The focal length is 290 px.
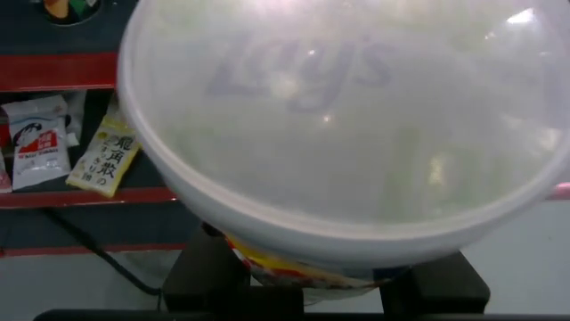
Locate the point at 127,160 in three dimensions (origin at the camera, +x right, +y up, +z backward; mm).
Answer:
(-376, 3, -704)

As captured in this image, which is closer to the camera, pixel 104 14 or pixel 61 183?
pixel 104 14

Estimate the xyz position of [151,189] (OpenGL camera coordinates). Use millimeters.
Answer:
(-319, -66, -709)

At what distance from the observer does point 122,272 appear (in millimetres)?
1080

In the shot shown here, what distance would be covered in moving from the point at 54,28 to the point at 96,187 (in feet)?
1.44

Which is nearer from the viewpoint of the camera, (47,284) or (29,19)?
(29,19)

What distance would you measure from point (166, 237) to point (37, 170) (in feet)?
1.51

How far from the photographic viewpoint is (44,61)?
32.4 cm

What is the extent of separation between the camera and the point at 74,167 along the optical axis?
28.53 inches

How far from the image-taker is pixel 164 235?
3.450 feet

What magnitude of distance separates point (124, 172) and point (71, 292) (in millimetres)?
694

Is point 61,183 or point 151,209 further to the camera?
point 151,209

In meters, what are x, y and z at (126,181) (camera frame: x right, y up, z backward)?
(-0.383, -0.047, -0.711)

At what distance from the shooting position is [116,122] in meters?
0.76

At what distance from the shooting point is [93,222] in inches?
42.31

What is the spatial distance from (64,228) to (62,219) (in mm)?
36

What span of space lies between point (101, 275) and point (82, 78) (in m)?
1.00

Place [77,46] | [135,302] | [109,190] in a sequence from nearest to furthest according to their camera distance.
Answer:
[77,46] < [109,190] < [135,302]

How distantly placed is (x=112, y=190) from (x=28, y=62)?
1.341 feet

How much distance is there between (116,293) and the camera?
41.59 inches

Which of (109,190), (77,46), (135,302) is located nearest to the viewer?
(77,46)

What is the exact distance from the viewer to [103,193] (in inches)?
26.60

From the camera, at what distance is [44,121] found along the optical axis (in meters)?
0.73
